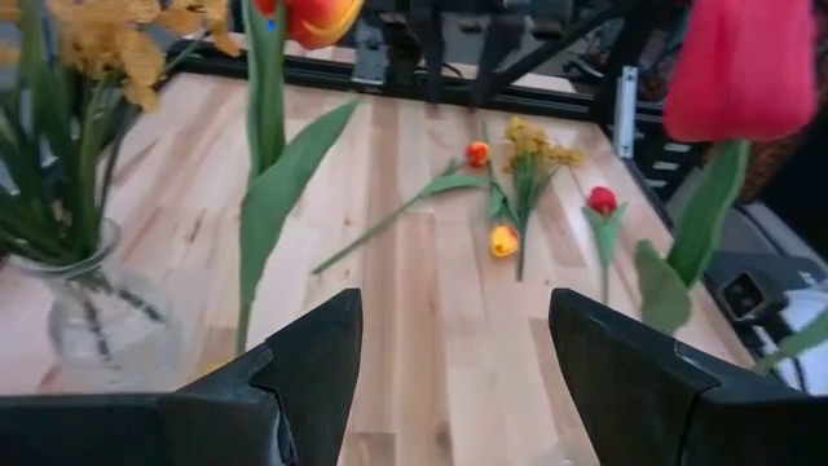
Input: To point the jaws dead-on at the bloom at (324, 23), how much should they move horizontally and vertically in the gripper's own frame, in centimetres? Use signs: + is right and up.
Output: (-4.1, 7.4)
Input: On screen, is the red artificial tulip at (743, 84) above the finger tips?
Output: yes
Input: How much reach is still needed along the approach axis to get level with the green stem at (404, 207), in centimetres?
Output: 39.7
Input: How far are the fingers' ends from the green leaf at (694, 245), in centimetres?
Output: 9.0
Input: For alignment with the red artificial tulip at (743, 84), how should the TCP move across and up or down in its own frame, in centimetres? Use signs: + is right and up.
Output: (7.2, 5.6)
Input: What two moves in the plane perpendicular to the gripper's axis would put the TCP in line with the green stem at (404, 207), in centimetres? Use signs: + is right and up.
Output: (-2.9, -8.6)
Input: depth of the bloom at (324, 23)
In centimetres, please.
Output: 13.4
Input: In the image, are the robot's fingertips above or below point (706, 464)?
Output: above
